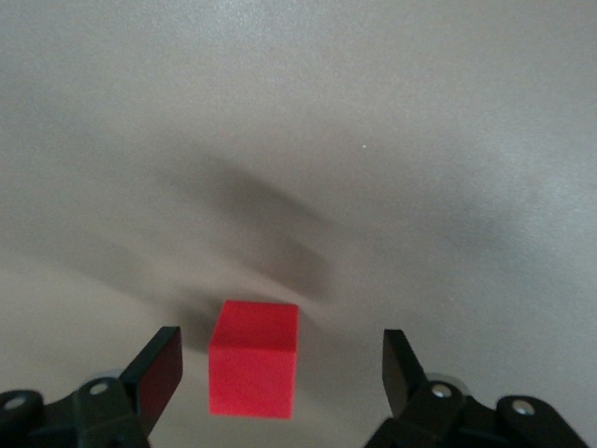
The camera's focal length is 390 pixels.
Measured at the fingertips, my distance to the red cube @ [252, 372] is 0.02 m.
